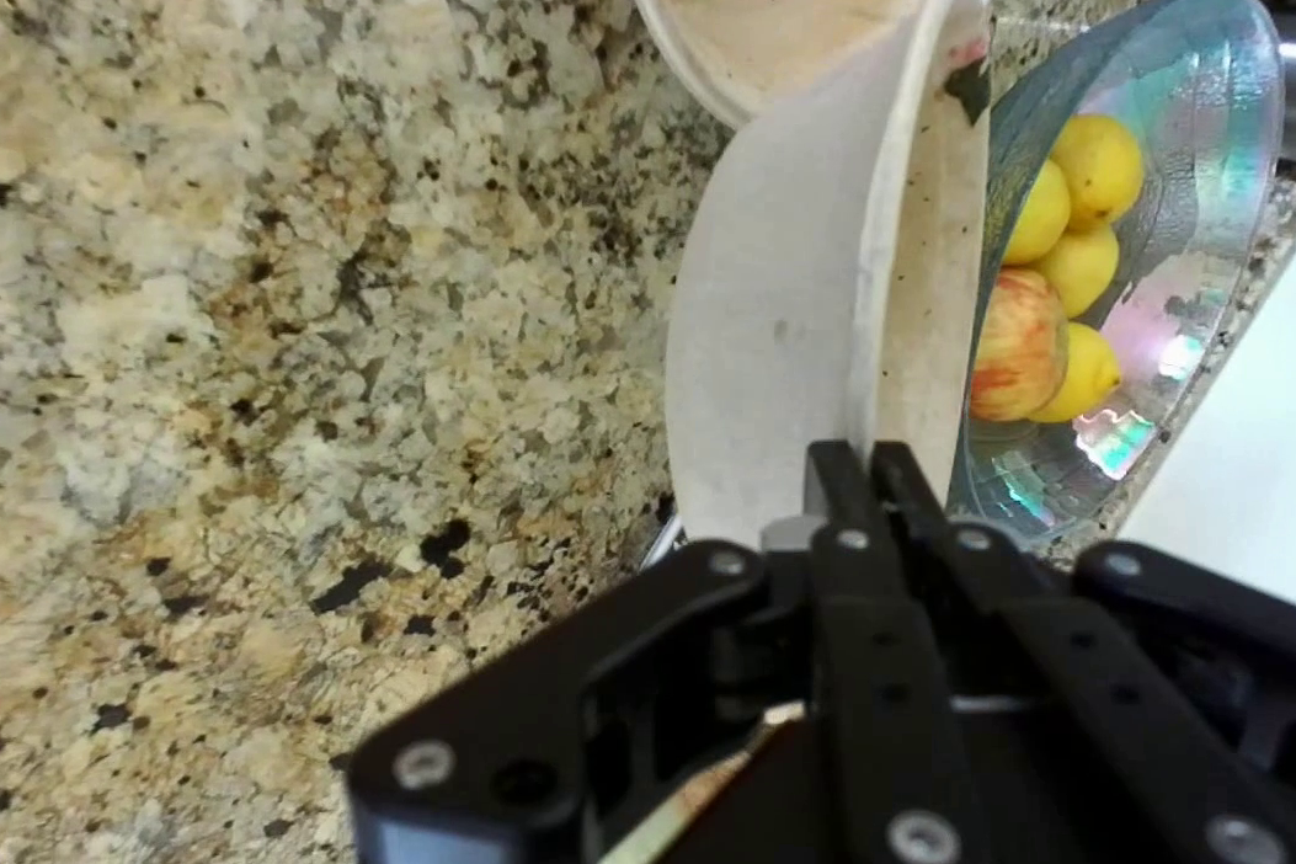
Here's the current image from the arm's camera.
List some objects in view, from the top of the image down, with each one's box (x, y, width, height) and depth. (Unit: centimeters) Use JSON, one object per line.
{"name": "yellow lemon", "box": [1051, 114, 92, 116], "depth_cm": 47.3}
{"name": "yellow lemon", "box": [1003, 160, 68, 106], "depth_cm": 45.7}
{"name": "yellow lemon", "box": [1029, 224, 91, 95], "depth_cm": 51.5}
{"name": "red apple", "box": [970, 268, 97, 153], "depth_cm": 47.7}
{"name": "yellow lemon", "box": [1028, 322, 93, 100], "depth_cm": 53.8}

